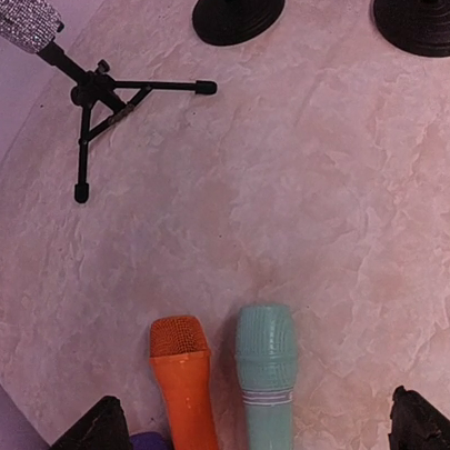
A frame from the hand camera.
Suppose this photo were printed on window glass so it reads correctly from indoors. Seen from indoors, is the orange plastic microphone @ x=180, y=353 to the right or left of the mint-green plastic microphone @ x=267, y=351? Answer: left
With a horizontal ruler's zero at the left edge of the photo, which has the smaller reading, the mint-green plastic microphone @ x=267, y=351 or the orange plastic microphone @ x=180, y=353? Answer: the orange plastic microphone
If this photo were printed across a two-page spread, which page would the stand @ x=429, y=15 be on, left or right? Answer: right
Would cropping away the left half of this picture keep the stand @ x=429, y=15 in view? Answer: yes
